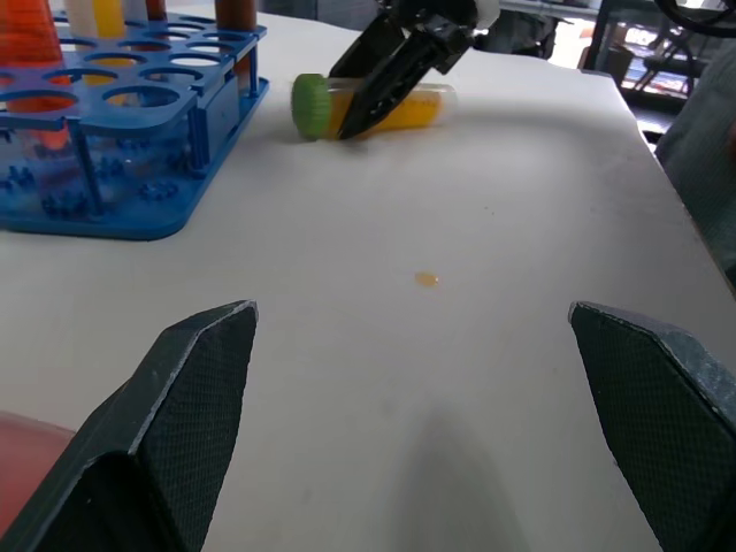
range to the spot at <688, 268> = 8.0 inches
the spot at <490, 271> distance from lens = 7.2 inches
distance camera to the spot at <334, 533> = 3.8 inches
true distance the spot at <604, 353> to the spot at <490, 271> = 3.9 inches
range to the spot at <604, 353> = 3.4 inches
